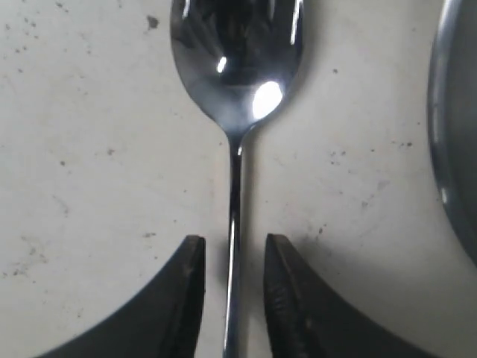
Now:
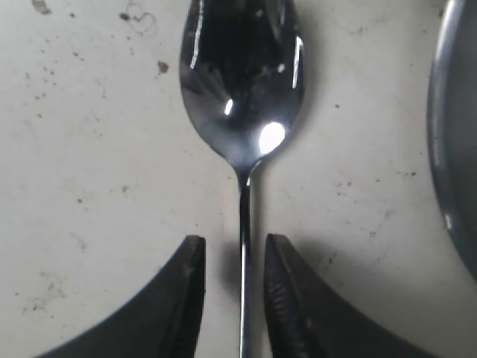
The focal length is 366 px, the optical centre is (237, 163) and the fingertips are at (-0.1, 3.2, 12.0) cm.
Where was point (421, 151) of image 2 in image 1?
[419, 120]
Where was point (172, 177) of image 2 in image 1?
[160, 141]
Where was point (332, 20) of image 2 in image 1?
out of view
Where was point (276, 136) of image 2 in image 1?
[271, 99]
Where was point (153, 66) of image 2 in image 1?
[143, 20]
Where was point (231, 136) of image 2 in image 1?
[223, 97]
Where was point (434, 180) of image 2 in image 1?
[431, 151]
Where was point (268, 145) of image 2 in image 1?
[262, 109]
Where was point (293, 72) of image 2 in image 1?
[291, 26]
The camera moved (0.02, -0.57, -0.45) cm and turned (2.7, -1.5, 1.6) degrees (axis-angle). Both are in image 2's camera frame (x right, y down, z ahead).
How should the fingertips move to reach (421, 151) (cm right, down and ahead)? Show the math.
Match in image 1: (419, 120)
Lens distortion: small
Without the rotation = (419, 120) rotated by (-2.7, 1.5, -1.6) degrees = (429, 132)
Disparity in y = 132 - 151 = -19 px
Pixels from centre = 132 - 163 = -31 px
Depth = (focal length · move down - pixels from centre · move ahead) / disparity = (366 · (-0.57) - (-31) · (-0.45)) / (-19) = (-208.62 - 13.95) / (-19) = -222.57 / (-19) = 11.7 cm
Right of the camera = (x - centre x) · depth / focal length = (421 - 237) · 11.7 / 366 = 5.9 cm
Down from the camera = (y - centre y) · depth / focal length = (151 - 163) · 11.7 / 366 = -0.4 cm
From the fingertips = (right, down, depth) - fingertips = (5.9, -0.4, 11.7) - (-0.1, 3.2, 12.0) = (6.0, -3.6, -0.3) cm
Would closing now pinch that exact spot? no
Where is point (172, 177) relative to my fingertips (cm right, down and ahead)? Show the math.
Match in image 1: (160, 141)
Lens distortion: small
Without the rotation = (160, 141) rotated by (-2.7, 1.5, -1.6) degrees = (170, 160)
Disparity in y = 160 - 177 = -17 px
Pixels from centre = 160 - 163 = -3 px
Depth = (focal length · move down - pixels from centre · move ahead) / disparity = (366 · (-0.57) - (-3) · (-0.45)) / (-17) = (-208.62 - 1.35) / (-17) = -209.97 / (-17) = 12.4 cm
Right of the camera = (x - centre x) · depth / focal length = (172 - 237) · 12.4 / 366 = -2.2 cm
Down from the camera = (y - centre y) · depth / focal length = (177 - 163) · 12.4 / 366 = 0.5 cm
From the fingertips = (right, down, depth) - fingertips = (-2.2, 0.5, 12.4) - (-0.1, 3.2, 12.0) = (-2.1, -2.7, 0.4) cm
Would closing now pinch that exact spot? no
